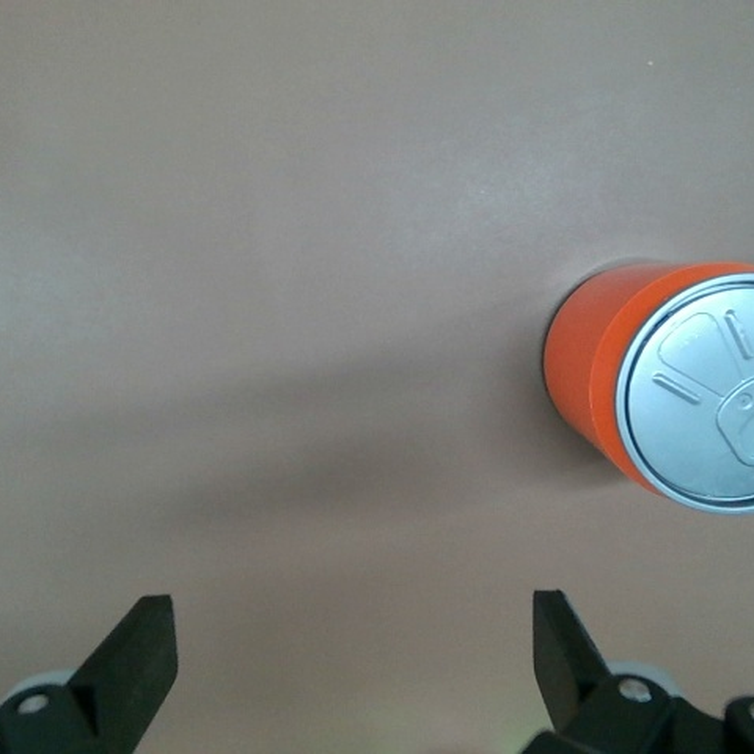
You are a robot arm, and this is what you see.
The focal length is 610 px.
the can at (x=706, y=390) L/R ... right
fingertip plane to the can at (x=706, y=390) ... 0.24 meters
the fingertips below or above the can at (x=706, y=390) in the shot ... below
